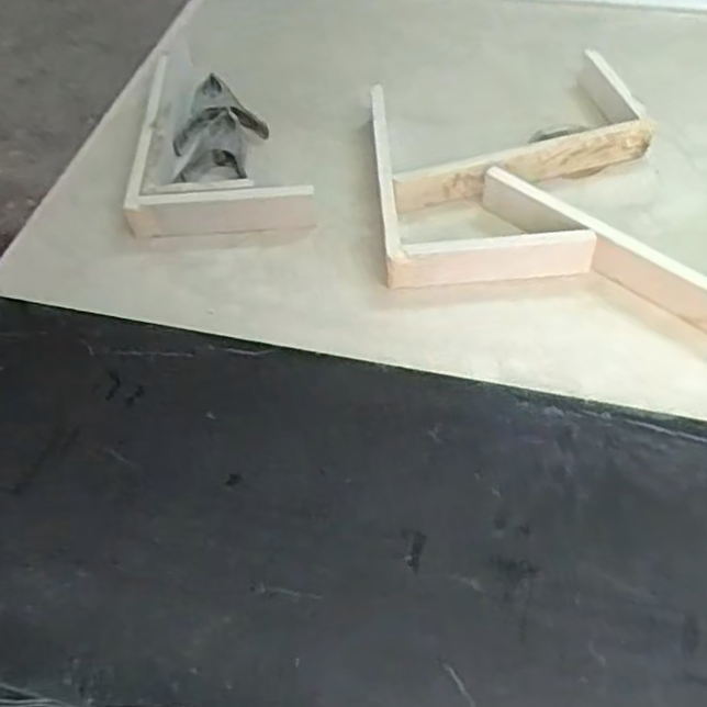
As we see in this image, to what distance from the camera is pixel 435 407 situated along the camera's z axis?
27.90 inches

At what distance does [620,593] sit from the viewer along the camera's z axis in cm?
58.3

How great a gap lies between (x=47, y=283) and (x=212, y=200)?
0.208 m

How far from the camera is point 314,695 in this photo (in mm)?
556

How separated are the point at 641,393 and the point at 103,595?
1.679 ft

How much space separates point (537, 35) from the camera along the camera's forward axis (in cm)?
107.9

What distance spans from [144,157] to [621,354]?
1.980 ft

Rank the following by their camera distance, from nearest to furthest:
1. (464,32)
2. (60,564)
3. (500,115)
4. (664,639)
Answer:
(664,639), (60,564), (500,115), (464,32)

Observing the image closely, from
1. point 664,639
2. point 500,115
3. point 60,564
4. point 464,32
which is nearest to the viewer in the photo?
point 664,639

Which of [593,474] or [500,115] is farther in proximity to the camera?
[500,115]

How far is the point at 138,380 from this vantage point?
744 mm

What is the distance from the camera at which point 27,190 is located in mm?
2341

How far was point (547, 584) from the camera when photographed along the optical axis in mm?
595

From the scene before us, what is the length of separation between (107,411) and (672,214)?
0.649m

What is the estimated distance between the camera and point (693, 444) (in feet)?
2.147

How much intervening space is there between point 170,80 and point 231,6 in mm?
266

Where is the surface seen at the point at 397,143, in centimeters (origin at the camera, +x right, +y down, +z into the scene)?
(5.8, -27.3, 95.7)

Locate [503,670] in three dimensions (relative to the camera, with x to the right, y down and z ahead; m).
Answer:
(0.114, 0.240, 0.559)

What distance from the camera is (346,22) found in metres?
1.158

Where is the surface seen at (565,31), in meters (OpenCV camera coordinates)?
(0.312, -0.473, 1.083)

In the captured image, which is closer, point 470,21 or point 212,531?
point 212,531

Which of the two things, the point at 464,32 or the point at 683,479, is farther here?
the point at 464,32

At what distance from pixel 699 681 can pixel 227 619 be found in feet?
1.173
